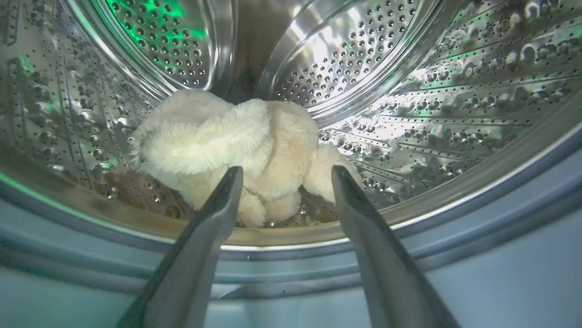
<question>Q: distance between pixel x=519, y=276 and pixel x=514, y=266, in m?</question>
<answer>Around 0.005 m.</answer>
<question>Between pixel x=306, y=273 and pixel x=43, y=283, which is at greater depth?</question>
<answer>Pixel x=306, y=273.</answer>
<question>How far does pixel x=43, y=283 sit from pixel x=306, y=273, in m?</question>
<answer>Around 0.134 m.</answer>
<question>Looking at this photo, what's the depth of pixel x=457, y=253, in m?</question>
<answer>Around 0.134 m.</answer>
